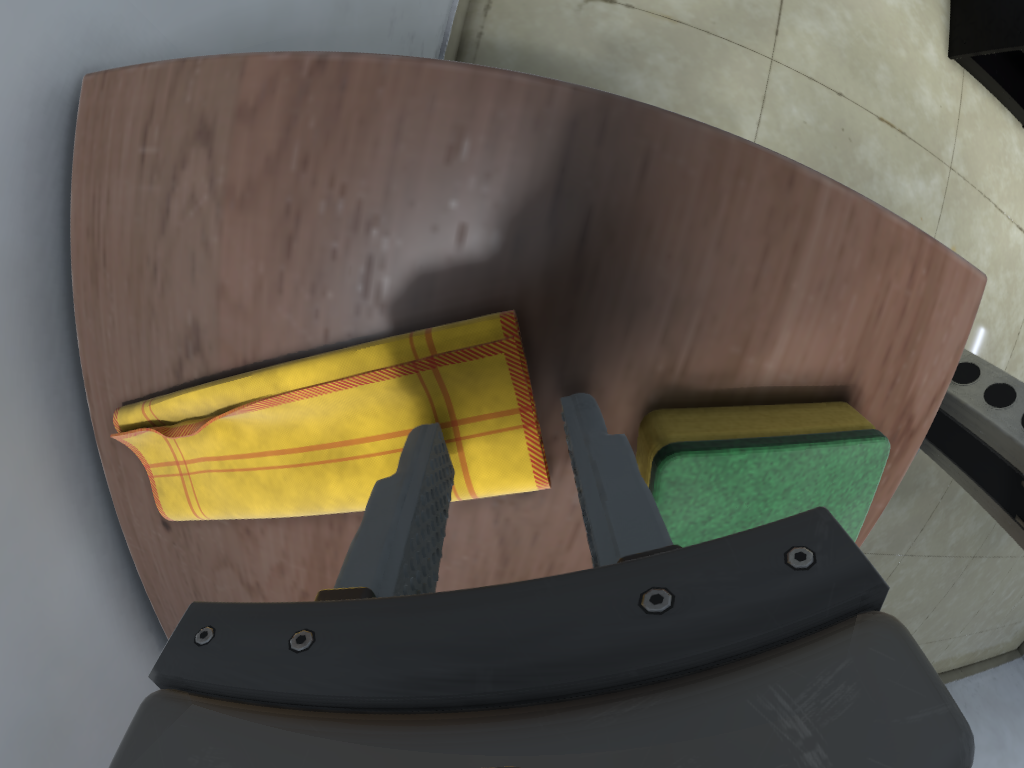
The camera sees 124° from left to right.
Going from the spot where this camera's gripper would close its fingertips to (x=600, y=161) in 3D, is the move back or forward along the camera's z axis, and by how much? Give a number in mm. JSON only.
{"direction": "back", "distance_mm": 18}

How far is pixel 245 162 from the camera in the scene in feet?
0.445

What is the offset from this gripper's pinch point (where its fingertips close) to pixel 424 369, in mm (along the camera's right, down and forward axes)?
(-27, -22, 1)

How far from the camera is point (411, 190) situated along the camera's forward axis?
0.140 metres

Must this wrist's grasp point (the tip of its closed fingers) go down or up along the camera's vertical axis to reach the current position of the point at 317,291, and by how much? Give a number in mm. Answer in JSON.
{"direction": "up", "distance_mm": 49}

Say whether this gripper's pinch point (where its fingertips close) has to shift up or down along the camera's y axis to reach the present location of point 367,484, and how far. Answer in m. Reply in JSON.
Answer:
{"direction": "down", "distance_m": 0.021}

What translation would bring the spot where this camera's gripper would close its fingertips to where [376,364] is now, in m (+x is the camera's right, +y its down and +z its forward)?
(-0.043, -0.023, 0.001)

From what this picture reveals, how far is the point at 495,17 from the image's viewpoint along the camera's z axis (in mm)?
745

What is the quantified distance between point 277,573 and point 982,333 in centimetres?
171.3

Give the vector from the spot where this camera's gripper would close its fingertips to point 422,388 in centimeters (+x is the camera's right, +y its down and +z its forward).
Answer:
(-2.8, -1.5, 0.7)

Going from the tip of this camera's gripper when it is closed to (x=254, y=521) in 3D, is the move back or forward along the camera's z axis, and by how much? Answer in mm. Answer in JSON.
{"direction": "forward", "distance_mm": 48}

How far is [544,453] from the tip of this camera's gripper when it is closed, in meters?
0.027

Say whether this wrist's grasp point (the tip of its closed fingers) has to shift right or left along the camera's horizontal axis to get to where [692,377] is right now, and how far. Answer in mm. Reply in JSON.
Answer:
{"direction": "right", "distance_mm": 66}

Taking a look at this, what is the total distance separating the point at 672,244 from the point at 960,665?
382.6 cm

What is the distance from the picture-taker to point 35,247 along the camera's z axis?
134mm

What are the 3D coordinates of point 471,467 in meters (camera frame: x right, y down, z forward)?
(-0.014, 0.030, 0.166)

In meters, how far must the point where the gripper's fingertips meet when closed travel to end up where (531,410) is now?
0.015

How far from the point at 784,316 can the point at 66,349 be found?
33.3 cm

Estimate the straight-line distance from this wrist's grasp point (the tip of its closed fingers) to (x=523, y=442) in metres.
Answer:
0.014

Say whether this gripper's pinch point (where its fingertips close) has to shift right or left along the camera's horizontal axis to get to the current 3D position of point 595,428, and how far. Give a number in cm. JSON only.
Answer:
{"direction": "right", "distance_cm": 2.4}
